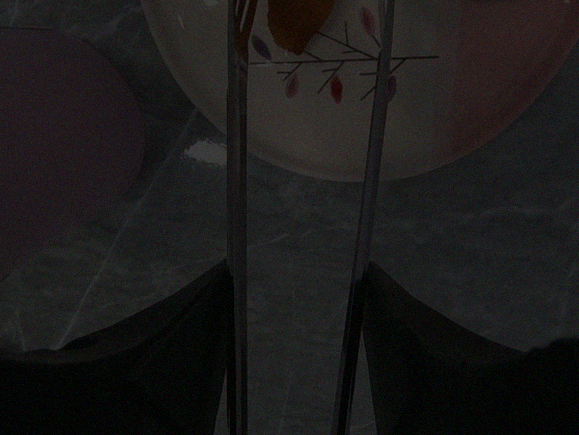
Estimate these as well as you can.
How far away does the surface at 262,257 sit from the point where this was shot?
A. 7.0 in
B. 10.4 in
B
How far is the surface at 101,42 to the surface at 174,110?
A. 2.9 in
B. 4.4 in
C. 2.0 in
C
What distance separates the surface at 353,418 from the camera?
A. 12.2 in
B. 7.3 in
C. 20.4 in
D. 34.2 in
A
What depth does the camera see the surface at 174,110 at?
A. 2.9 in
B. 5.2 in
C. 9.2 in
C
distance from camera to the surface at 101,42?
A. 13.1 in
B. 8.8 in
B
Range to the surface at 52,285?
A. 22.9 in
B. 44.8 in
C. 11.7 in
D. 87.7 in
C
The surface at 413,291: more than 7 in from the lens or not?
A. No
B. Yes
B
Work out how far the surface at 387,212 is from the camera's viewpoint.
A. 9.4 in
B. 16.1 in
A
